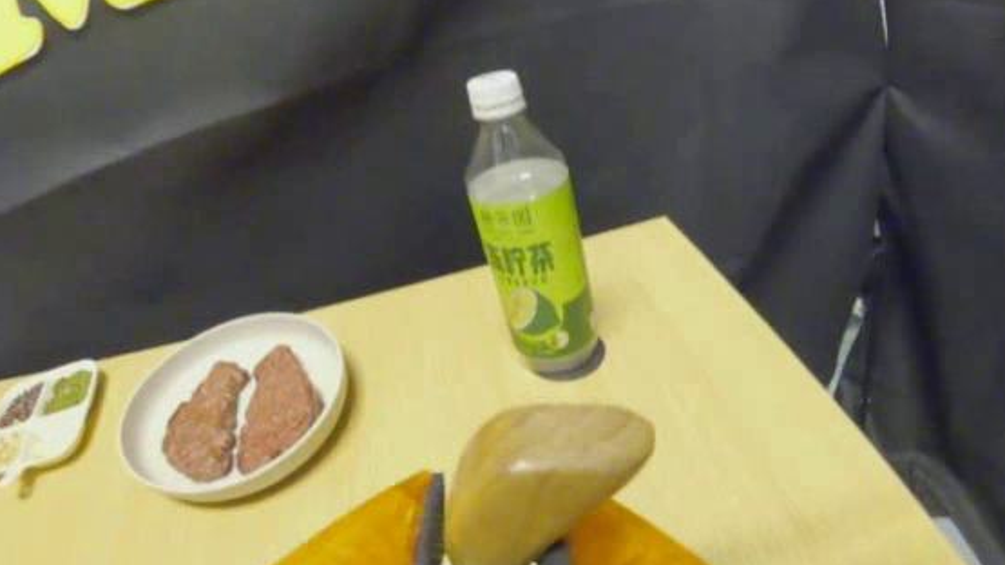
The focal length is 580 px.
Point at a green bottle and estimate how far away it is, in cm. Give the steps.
Location: (533, 239)
Endpoints: (478, 233), (576, 209)
Span in the image = sqrt((576 - 478)**2 + (233 - 209)**2) = 101 px
Real span ~ 6.0 cm
Depth = focal length * real span / span in the image = 580 * 6.0 / 101 = 34.5 cm
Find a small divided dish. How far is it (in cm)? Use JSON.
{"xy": [38, 421], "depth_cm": 43.2}
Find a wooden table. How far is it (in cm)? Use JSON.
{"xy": [736, 437], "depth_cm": 30.0}
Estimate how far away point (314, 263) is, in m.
0.69
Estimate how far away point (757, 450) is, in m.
0.29
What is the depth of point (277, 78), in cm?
57.9
